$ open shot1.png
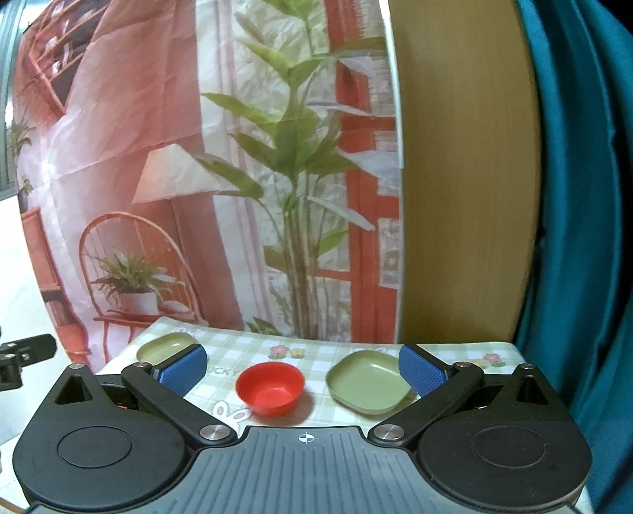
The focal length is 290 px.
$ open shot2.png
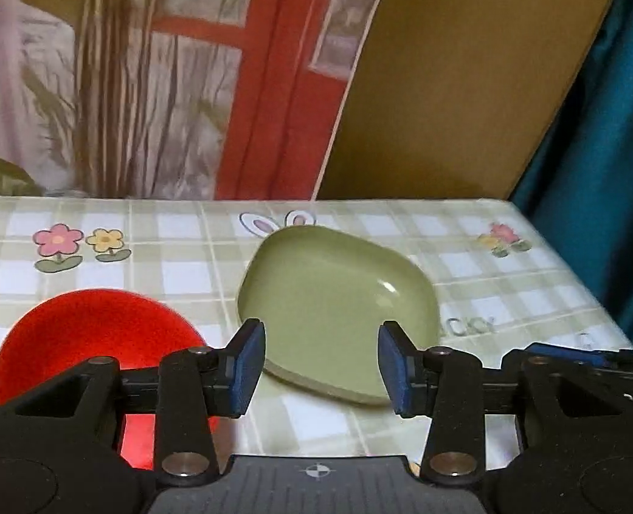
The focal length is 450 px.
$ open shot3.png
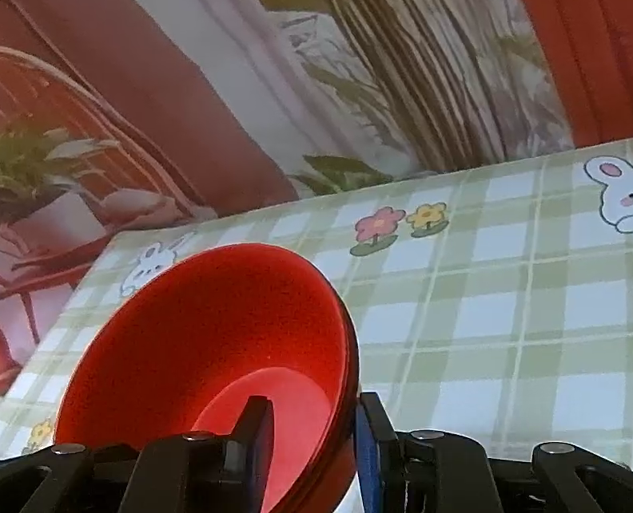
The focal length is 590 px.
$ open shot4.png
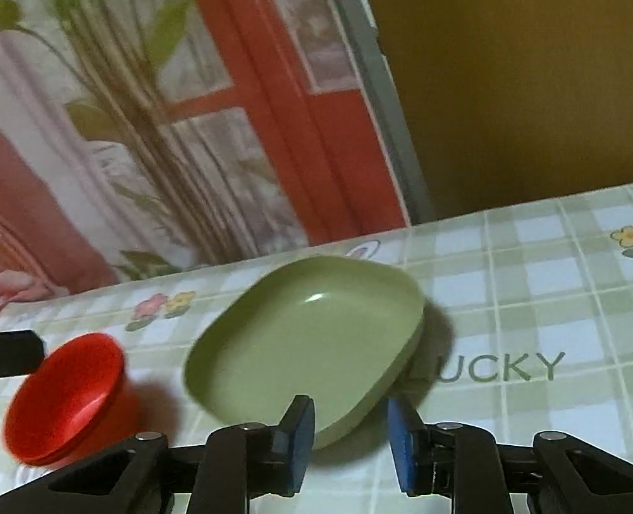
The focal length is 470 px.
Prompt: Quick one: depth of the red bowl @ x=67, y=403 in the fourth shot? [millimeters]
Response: approx. 332 mm

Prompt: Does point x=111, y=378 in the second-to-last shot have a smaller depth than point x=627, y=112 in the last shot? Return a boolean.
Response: true

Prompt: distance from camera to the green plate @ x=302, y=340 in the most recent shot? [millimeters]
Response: approx. 319 mm

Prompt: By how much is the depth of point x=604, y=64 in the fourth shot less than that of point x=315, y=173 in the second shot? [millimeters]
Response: 154 mm

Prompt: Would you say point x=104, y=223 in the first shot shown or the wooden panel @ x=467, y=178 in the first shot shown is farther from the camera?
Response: point x=104, y=223 in the first shot shown

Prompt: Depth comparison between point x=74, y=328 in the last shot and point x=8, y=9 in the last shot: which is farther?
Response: point x=74, y=328 in the last shot

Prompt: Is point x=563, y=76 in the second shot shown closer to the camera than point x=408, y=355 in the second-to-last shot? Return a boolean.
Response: false

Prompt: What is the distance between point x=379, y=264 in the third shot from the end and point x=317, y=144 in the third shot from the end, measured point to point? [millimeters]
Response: approx. 143 mm

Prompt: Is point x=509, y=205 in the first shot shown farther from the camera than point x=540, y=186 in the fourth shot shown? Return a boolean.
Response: true

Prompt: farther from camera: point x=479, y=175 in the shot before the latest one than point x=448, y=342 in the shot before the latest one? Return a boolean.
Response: true

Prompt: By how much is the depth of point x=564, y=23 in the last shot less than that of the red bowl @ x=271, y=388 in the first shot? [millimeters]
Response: 212 mm

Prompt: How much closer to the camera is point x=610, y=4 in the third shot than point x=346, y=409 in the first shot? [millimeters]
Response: 113 mm

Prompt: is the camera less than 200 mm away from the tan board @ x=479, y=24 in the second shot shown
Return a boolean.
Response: false

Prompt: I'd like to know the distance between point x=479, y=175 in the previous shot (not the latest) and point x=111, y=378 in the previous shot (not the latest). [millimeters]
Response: approx. 332 mm

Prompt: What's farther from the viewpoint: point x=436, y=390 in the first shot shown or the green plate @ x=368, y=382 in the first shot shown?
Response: the green plate @ x=368, y=382 in the first shot shown

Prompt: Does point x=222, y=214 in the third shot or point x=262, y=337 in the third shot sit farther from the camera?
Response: point x=222, y=214 in the third shot

